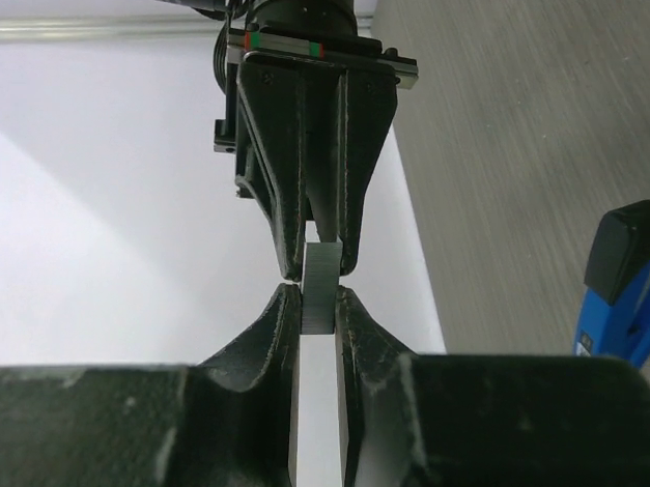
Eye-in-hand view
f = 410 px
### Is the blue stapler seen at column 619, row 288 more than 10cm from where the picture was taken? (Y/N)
Y

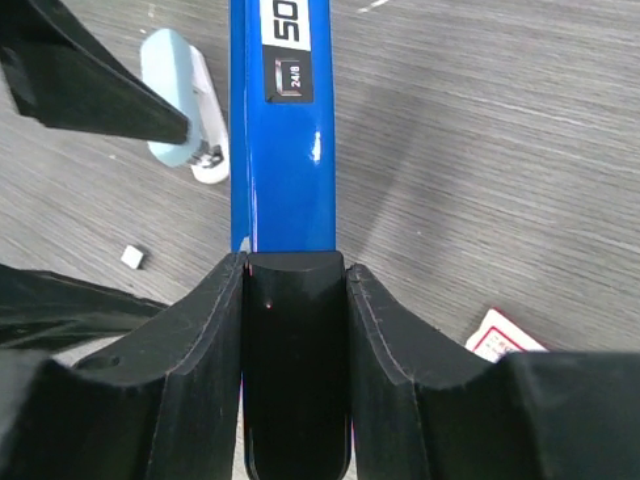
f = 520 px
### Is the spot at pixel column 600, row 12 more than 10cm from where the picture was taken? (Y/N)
Y

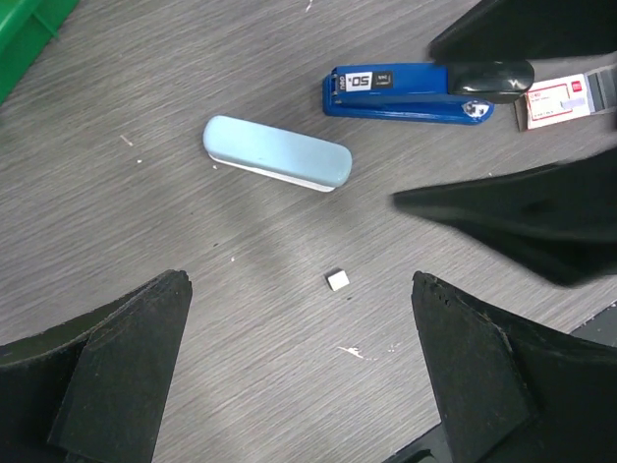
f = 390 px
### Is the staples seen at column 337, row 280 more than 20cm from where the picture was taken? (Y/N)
Y

